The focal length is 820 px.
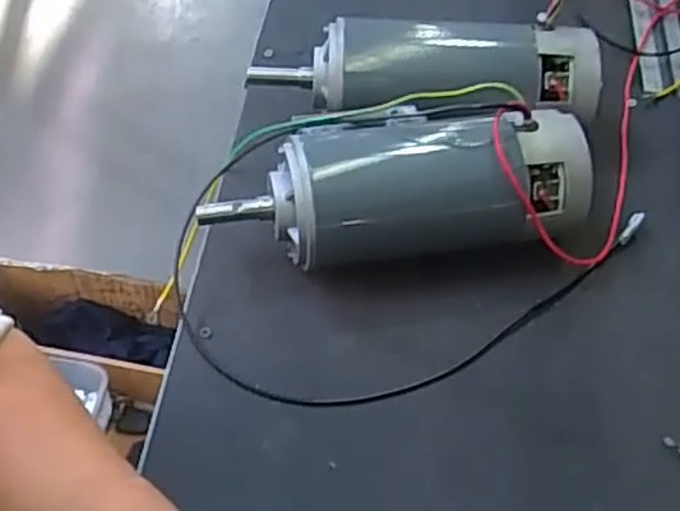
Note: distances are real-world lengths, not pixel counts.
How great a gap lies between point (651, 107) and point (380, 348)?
309 mm

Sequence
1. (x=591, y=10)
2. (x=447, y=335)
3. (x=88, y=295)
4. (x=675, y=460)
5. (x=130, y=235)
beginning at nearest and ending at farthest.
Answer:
1. (x=675, y=460)
2. (x=447, y=335)
3. (x=591, y=10)
4. (x=88, y=295)
5. (x=130, y=235)

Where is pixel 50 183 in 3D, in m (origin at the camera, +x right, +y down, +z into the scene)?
(-0.596, -0.148, 1.686)

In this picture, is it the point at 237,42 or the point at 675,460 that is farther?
the point at 237,42

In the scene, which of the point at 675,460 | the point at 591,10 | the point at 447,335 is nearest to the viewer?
the point at 675,460

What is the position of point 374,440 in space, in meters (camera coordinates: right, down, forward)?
(0.019, 0.102, 0.452)

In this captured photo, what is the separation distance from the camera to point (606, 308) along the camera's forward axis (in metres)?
0.509

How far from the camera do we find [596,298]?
51.6 cm

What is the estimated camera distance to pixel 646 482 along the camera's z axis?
0.442 m

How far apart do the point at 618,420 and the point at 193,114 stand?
139.3 cm

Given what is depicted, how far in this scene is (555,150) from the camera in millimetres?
484

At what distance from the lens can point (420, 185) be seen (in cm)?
49.0

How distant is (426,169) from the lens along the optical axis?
1.608 feet

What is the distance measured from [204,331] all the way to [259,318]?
3.4 centimetres

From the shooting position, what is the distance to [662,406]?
1.531 feet

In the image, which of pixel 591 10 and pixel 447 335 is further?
pixel 591 10

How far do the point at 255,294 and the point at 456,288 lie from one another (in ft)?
0.416

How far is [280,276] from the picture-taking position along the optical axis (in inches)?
20.18

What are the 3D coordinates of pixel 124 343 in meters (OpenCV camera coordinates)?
(-0.260, 0.105, 0.989)

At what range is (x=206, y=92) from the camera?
5.654 feet

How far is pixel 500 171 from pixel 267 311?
0.163 m

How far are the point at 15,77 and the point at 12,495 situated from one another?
65.74 inches

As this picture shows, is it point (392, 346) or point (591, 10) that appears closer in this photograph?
point (392, 346)
